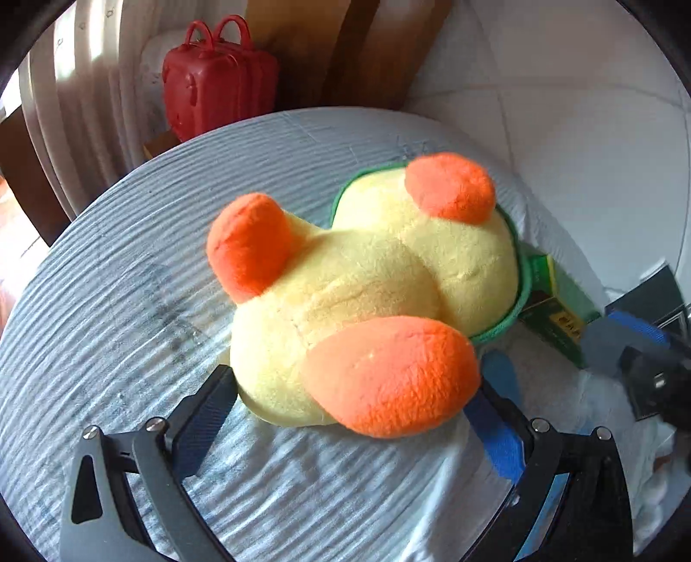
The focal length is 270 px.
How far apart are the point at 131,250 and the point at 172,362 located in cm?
10.3

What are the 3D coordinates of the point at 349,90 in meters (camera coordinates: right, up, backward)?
(0.009, 0.386, -0.403)

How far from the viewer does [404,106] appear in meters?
0.460

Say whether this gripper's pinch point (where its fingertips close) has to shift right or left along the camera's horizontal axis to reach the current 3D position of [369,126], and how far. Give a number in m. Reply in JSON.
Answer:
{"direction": "right", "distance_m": 0.036}

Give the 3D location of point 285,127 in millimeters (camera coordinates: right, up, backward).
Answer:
(-75, 207, -285)

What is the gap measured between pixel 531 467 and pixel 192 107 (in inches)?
22.59

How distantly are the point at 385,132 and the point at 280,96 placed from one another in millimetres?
291

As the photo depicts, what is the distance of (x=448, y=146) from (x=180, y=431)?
499 mm

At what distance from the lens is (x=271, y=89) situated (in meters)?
0.363

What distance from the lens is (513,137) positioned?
36.1 centimetres

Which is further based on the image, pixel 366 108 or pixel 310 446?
pixel 366 108

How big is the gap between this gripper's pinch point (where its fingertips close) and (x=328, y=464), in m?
0.077

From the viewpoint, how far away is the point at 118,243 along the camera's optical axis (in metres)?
0.162

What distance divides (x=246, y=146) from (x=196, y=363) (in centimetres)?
23.3

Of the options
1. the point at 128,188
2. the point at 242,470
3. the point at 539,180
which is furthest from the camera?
the point at 539,180

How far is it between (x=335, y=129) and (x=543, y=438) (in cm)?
37.5

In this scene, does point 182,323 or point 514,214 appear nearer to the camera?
point 182,323

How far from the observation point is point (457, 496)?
5.85 inches

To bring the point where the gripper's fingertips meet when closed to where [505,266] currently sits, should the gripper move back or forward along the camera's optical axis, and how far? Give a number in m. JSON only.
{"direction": "back", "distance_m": 0.028}

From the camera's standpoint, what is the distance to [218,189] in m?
0.214

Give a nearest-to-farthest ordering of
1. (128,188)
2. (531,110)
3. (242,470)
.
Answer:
(242,470)
(128,188)
(531,110)

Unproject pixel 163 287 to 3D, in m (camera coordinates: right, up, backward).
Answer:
(-0.132, 0.003, -0.162)

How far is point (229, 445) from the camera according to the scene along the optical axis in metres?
0.132

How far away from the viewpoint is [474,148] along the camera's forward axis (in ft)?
1.410

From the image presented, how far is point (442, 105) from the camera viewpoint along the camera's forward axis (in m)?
0.410

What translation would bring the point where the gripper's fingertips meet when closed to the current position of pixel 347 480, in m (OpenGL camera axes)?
(0.002, -0.087, -0.011)

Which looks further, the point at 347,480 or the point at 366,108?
the point at 366,108
